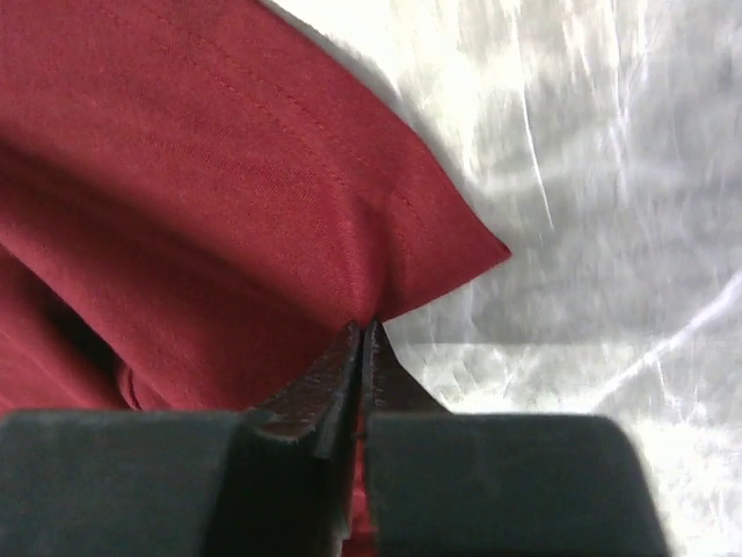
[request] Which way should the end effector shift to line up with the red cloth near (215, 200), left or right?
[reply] Left, that's it.
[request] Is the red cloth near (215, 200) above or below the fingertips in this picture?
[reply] The red cloth near (215, 200) appears above the fingertips in the picture.
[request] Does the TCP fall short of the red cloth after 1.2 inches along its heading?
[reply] Nope
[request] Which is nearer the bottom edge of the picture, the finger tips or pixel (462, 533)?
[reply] Pixel (462, 533) is closer to the bottom edge than the finger tips.
